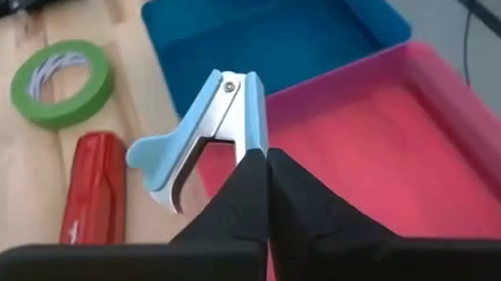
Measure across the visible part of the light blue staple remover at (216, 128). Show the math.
True size ≈ 5.4 cm
Edges: (145, 183), (263, 93)
Size in the image = sqrt((263 - 145)^2 + (183 - 93)^2) = 148 px
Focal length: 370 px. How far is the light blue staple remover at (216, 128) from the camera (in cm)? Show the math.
Distance = focal length * true size / size in the image = 370 * 5.4 / 148 = 13.5 cm
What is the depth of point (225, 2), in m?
0.48
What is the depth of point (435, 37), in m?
1.49
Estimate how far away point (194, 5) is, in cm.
46.7
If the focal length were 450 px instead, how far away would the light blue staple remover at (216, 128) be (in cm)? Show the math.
Distance = focal length * true size / size in the image = 450 * 5.4 / 148 = 16.4 cm
